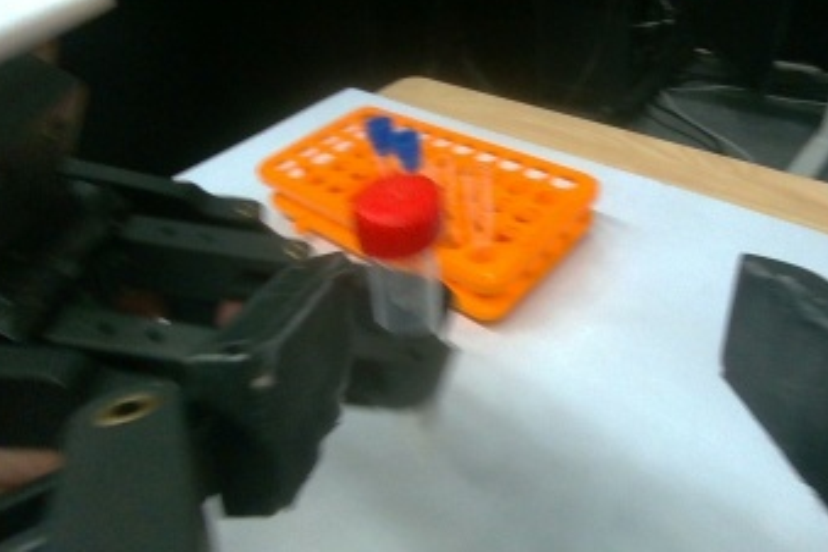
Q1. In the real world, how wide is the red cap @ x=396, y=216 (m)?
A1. 0.017 metres

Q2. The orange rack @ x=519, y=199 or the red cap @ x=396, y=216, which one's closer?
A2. the red cap

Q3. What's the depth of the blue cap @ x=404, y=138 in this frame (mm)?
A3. 293 millimetres

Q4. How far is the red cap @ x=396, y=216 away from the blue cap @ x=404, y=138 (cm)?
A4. 19.3 centimetres

